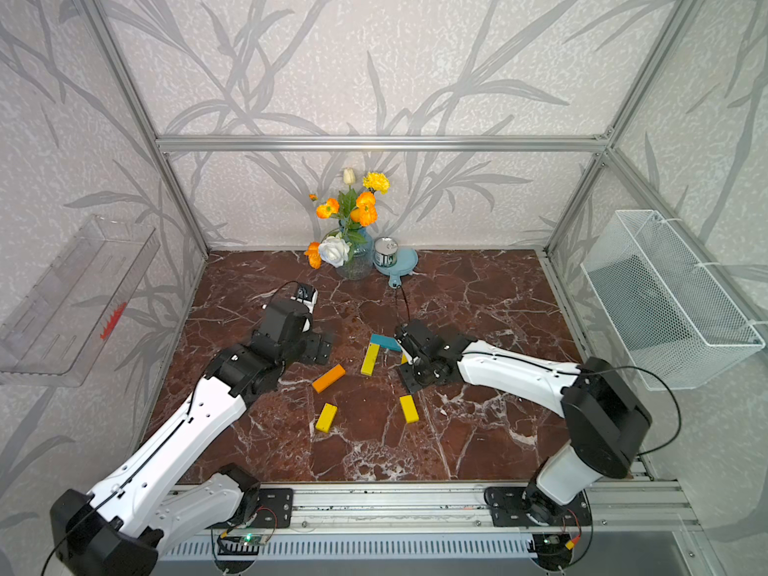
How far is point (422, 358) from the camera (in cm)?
68.9
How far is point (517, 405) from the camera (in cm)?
89.4
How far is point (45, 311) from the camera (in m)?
0.651
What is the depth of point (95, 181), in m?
0.779
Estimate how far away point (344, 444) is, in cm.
83.6
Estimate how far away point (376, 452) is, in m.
0.824
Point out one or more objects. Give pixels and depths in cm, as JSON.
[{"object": "orange block", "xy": [336, 374], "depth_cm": 94.0}, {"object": "aluminium front rail", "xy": [374, 507], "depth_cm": 76.5}, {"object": "flower bouquet in vase", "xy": [348, 247], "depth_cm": 84.8}, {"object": "metal tin can", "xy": [386, 248], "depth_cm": 116.3}]
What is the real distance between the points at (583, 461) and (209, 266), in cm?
110.5
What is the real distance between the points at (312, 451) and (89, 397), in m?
0.485
